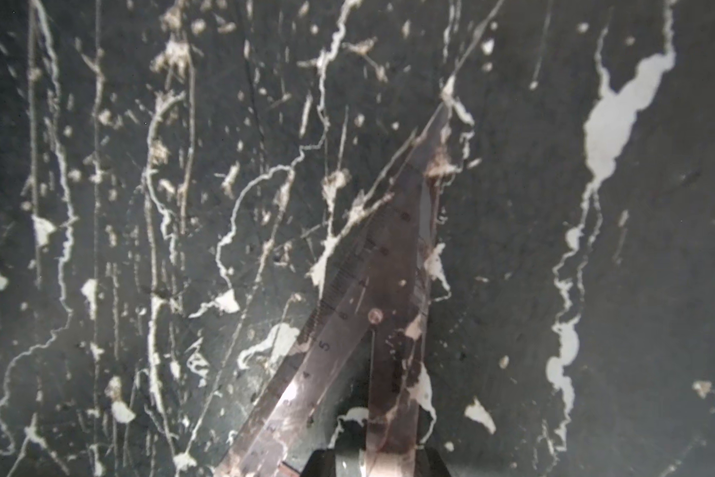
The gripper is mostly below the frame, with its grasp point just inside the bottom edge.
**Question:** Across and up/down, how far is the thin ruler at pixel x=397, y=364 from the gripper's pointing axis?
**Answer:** 0.1 cm to the right; 2.1 cm up.

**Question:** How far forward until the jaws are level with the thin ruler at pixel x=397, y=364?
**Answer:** 1.6 cm.

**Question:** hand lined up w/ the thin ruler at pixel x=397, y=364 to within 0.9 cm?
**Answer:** No.

